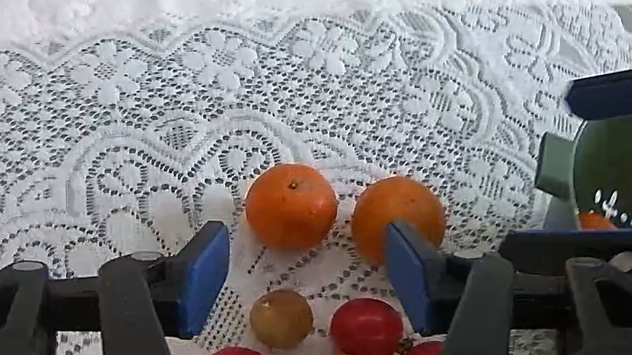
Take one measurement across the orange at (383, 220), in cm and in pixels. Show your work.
Physical span ≈ 4.6 cm
Edge pixels: (351, 231), (440, 203)
Apparent span = √((440 - 351)² + (231 - 203)²) = 93 px
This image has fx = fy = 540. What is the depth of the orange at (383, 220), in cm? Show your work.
Distance = focal length × physical span / apparent span = 540 × 4.6 / 93 = 26.7 cm
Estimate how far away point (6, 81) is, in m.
0.32
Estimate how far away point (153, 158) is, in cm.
29.3
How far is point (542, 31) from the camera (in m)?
0.45
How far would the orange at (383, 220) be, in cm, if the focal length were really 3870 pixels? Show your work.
Distance = focal length × physical span / apparent span = 3870 × 4.6 / 93 = 191.4 cm
